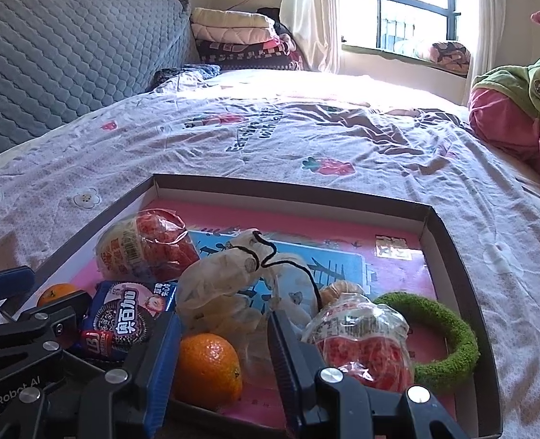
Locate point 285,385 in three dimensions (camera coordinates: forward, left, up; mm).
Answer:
(77, -6, -48)

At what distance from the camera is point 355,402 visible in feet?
0.204

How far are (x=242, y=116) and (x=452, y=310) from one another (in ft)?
1.719

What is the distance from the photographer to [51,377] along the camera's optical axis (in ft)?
0.258

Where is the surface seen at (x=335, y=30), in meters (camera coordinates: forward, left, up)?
(2.137, -0.618, 1.611)

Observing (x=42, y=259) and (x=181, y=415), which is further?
(x=42, y=259)

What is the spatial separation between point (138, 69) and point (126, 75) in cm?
9.0

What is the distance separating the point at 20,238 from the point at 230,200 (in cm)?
23.1

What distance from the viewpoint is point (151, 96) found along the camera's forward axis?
74.9 cm

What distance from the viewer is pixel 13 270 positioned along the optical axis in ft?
0.450

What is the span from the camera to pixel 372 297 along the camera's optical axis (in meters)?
0.203

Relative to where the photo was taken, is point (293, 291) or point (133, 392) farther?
point (293, 291)

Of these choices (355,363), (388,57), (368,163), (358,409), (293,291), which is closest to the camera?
(358,409)

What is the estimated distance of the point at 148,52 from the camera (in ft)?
3.631

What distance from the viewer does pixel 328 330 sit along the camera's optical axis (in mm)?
118

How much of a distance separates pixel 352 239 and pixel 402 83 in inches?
107.45

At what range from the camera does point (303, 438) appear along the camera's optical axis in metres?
0.058

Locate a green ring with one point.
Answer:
[451, 340]
